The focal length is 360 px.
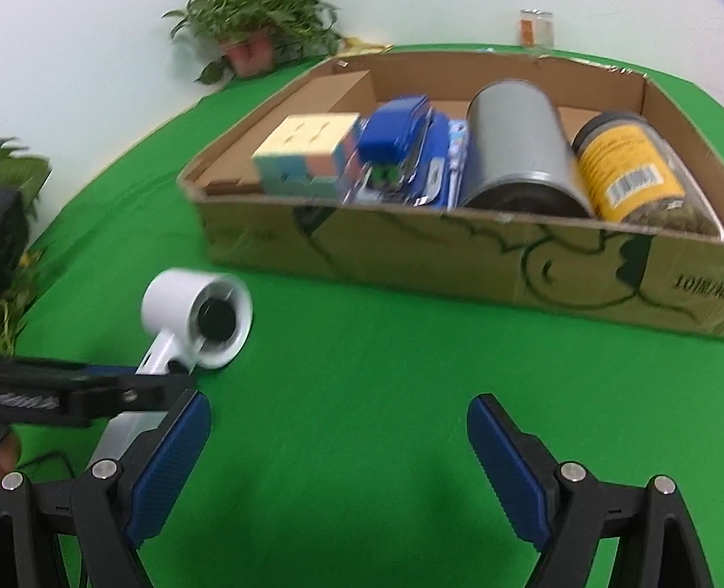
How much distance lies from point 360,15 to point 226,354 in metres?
0.992

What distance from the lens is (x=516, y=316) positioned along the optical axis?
205mm

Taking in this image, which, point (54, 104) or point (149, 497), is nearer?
point (149, 497)

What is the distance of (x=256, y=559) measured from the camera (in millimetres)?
136

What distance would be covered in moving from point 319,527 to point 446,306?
0.146m

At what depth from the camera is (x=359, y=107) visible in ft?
1.195

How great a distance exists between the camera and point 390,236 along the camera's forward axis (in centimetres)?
19.9

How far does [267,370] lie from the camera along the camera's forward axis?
211 mm

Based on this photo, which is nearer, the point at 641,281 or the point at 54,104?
the point at 641,281

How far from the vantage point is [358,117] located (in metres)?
0.219

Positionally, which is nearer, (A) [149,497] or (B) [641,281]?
(A) [149,497]

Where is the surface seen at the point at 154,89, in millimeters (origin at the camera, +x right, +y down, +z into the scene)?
(-518, -523, 694)

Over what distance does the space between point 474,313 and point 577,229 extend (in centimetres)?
8.4

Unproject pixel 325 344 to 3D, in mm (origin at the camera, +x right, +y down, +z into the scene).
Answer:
(-22, 31, 218)

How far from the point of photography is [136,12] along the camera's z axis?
1.797 ft

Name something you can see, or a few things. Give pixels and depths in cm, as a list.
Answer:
- cardboard box [482,251]: 18.3 cm

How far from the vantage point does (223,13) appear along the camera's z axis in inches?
25.11

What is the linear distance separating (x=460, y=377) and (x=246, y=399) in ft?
0.406
